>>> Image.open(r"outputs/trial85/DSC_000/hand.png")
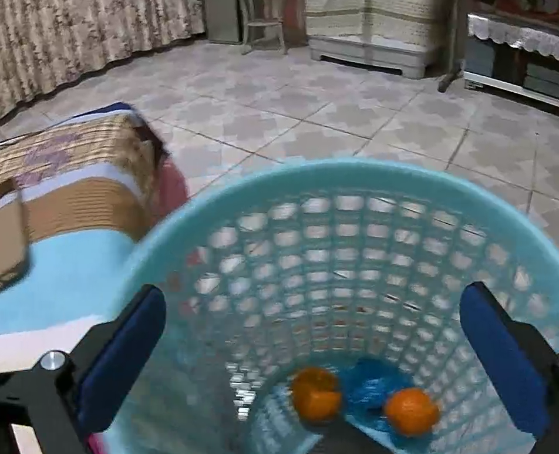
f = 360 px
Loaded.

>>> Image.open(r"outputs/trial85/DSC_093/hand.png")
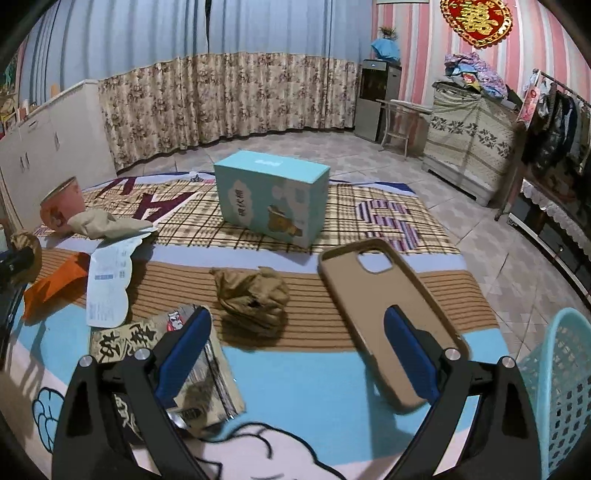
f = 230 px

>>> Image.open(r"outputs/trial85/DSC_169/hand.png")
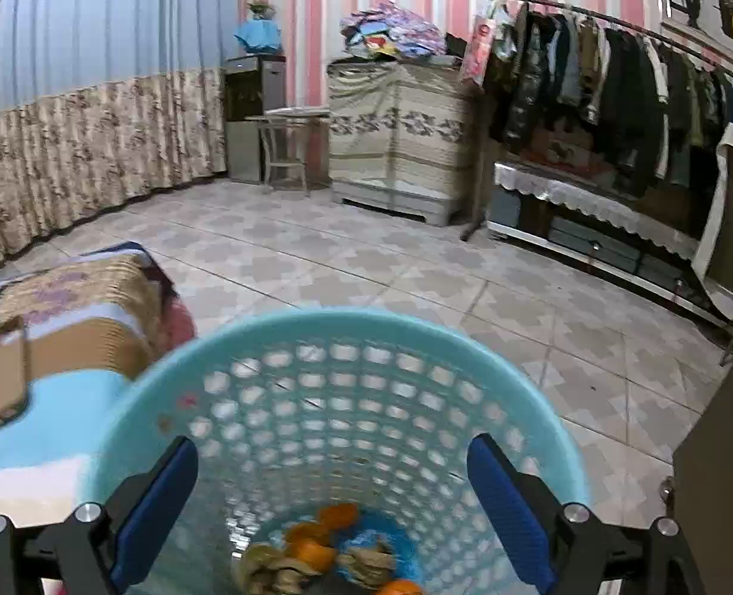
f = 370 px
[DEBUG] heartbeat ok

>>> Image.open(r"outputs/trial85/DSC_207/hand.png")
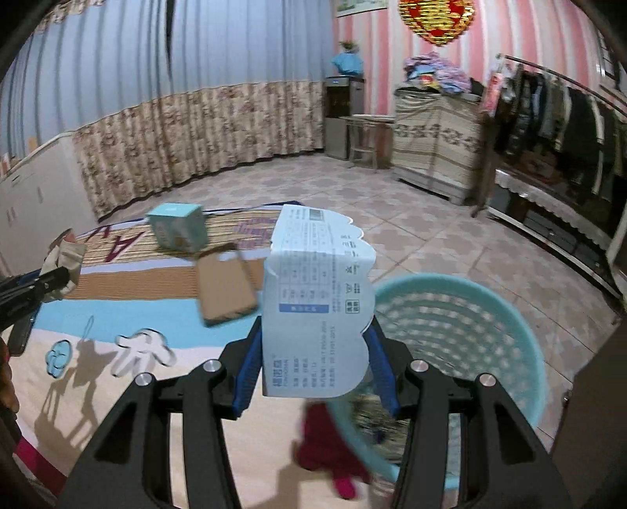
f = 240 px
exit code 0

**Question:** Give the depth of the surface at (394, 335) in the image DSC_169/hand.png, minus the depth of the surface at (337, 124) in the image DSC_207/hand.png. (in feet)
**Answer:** -7.4ft.

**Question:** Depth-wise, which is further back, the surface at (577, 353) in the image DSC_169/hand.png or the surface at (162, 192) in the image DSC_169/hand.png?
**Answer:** The surface at (162, 192) in the image DSC_169/hand.png.

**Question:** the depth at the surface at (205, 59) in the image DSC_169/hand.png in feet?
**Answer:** 7.4ft.

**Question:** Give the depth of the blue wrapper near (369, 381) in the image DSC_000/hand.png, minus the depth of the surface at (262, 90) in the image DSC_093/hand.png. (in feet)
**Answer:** -5.3ft.

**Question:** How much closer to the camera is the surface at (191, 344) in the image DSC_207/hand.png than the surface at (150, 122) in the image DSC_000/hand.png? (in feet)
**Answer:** 4.2ft.

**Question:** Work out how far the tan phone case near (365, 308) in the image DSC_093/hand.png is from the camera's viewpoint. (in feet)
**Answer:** 0.5ft.

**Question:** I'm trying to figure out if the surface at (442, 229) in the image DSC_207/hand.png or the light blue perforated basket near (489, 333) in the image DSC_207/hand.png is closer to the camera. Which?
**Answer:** The light blue perforated basket near (489, 333) in the image DSC_207/hand.png.

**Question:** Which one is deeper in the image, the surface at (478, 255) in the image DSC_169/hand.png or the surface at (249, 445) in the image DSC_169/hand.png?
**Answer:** The surface at (478, 255) in the image DSC_169/hand.png.

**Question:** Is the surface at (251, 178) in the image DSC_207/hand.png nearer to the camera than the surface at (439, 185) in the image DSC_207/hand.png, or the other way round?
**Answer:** The surface at (439, 185) in the image DSC_207/hand.png.

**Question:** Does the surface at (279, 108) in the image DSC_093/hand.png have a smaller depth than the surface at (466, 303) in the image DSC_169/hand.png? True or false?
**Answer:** False.

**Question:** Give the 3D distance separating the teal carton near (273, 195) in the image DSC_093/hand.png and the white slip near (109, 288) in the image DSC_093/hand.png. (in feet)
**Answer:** 0.5ft.

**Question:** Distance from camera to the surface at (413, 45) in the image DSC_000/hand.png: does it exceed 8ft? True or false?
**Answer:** False.

